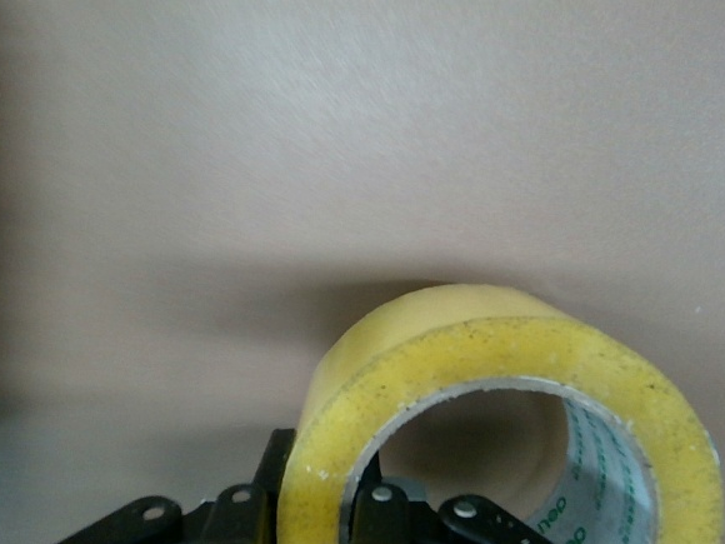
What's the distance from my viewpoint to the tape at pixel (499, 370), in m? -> 0.110 m
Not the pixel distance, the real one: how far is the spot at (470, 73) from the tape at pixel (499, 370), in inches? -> 4.1 in
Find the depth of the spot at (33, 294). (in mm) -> 177 mm
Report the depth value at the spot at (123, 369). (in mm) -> 183 mm
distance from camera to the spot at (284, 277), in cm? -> 17.6 cm
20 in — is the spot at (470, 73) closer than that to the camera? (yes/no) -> Yes
